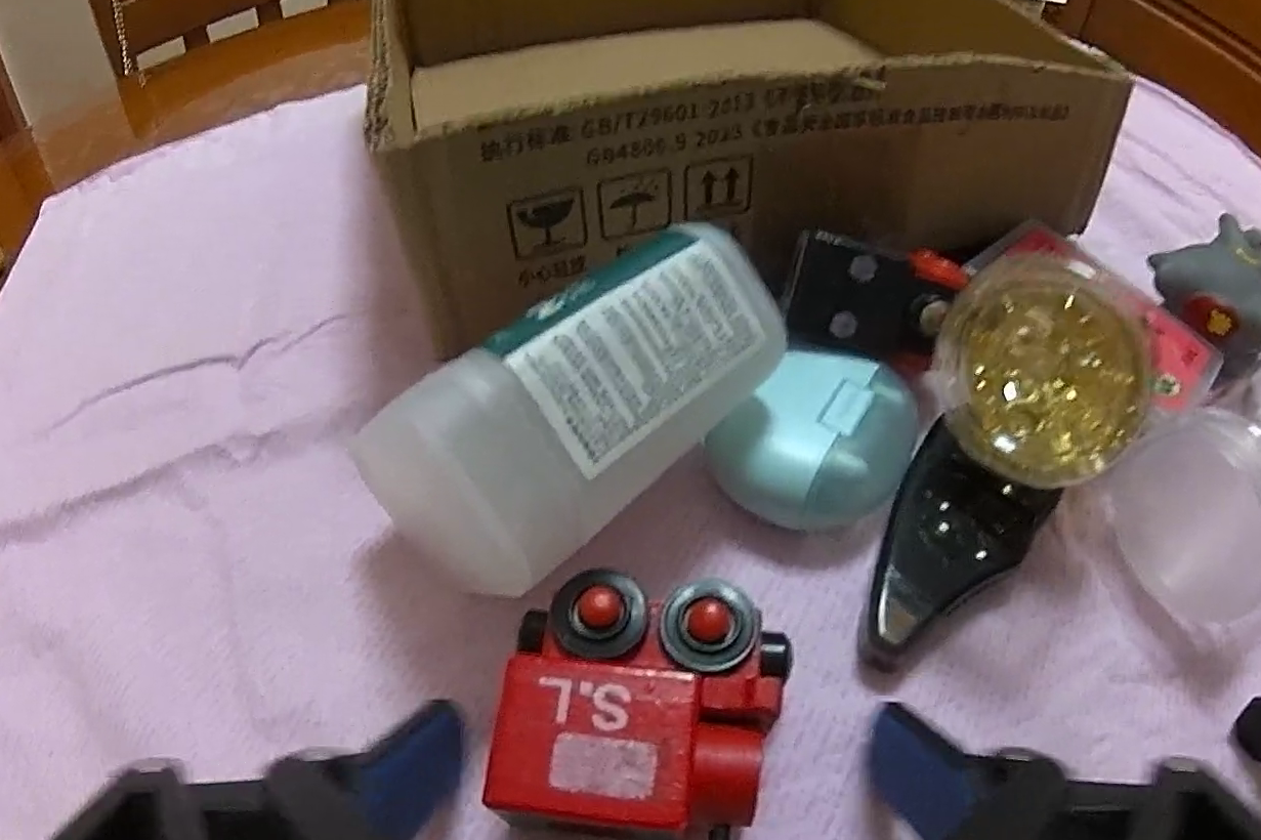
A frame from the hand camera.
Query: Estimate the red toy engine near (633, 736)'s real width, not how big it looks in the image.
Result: Just about 5.0 centimeters.
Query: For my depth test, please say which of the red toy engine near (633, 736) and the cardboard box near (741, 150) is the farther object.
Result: The cardboard box is the more distant one.
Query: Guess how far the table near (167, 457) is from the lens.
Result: Approximately 19.7 centimeters.
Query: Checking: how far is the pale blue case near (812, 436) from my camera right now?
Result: I'd estimate 17.5 centimeters.
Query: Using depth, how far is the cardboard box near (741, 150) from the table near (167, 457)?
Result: Approximately 19.1 centimeters.
